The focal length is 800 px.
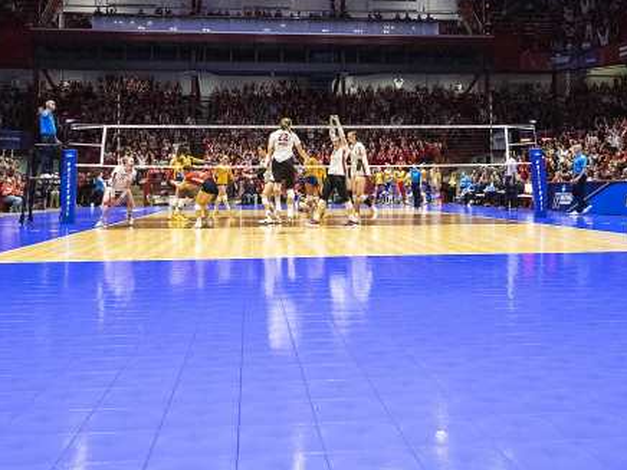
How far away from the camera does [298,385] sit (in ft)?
11.4

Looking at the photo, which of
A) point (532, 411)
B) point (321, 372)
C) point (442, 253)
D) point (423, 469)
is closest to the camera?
point (423, 469)

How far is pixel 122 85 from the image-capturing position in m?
35.5

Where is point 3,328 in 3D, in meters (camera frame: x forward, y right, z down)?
(5.00, -1.85, 0.54)

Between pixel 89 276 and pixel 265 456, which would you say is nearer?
pixel 265 456

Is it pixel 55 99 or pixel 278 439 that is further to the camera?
pixel 55 99

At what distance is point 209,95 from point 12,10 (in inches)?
362

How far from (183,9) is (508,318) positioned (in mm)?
34399

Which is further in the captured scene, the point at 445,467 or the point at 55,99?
the point at 55,99

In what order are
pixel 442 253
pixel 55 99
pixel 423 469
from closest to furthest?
pixel 423 469, pixel 442 253, pixel 55 99

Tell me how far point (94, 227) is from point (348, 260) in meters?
8.35

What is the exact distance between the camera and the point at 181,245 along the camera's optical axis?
432 inches

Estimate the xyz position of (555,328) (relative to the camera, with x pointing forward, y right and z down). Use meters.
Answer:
(4.67, 1.41, 0.53)

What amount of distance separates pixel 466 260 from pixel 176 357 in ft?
16.2

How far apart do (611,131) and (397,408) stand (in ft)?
92.3

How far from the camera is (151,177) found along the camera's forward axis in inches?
1056

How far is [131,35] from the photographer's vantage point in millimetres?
33343

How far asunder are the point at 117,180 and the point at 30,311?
11383 mm

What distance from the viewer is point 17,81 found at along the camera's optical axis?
119 ft

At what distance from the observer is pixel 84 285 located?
22.7 ft

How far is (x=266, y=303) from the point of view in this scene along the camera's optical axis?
576cm

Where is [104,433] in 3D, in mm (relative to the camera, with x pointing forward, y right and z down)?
(2893, -714, 668)

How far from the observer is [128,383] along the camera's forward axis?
3.59 m
